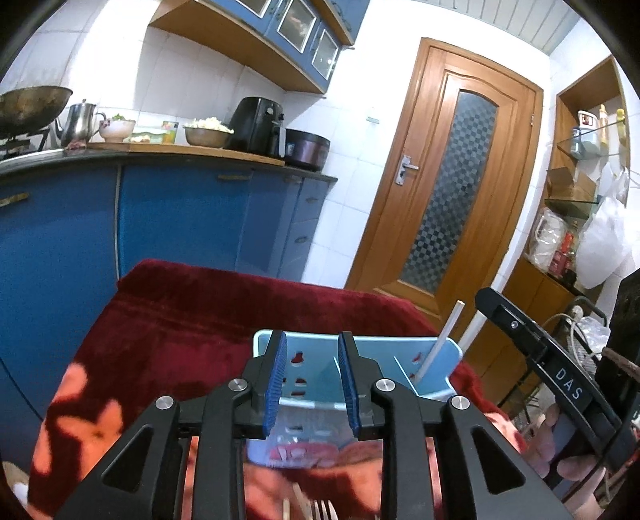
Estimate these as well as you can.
Give the depth of the dark red blanket seen at (192,332) relative to the camera.
A. 39 centimeters
B. 27 centimeters
B. 27 centimeters
How far is the dark red blanket seen at (192,332) located from the light blue plastic utensil holder seen at (312,380)?
A. 3 centimeters
B. 5 centimeters
C. 9 centimeters
D. 17 centimeters
D. 17 centimeters
Depth of the light blue plastic utensil holder seen at (312,380) from the viewer?
A. 30 centimeters
B. 47 centimeters
C. 73 centimeters
D. 20 centimeters
D. 20 centimeters
closest to cam between the point at (316,423) and the point at (133,360)?
A. the point at (133,360)
B. the point at (316,423)
B. the point at (316,423)
So how far away from us is the point at (231,86) in this picture?
A. 96 centimeters
B. 197 centimeters
C. 46 centimeters
D. 23 centimeters
A. 96 centimeters
Camera-to-point at (470,208) range?
A. 76 centimeters
B. 184 centimeters
C. 287 centimeters
D. 118 centimeters
D. 118 centimeters
What is the distance between the camera and the point at (186,209)?
A. 56 centimeters
B. 27 centimeters
C. 239 centimeters
D. 116 centimeters
A. 56 centimeters
